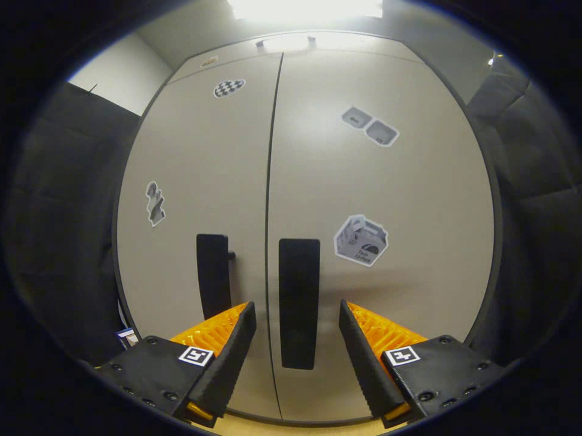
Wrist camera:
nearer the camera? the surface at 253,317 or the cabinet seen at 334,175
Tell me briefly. That's the surface at 253,317.
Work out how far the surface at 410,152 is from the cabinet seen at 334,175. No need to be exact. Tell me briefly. I get 8 cm.
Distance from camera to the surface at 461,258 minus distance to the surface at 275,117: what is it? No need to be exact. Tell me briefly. About -5 cm.
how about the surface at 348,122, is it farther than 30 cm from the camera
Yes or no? No.
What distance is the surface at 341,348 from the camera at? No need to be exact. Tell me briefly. About 15 cm from the camera.
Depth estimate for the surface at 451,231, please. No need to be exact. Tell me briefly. Its depth is about 14 cm.
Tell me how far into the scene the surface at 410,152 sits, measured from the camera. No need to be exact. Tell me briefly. Looks like 16 cm.
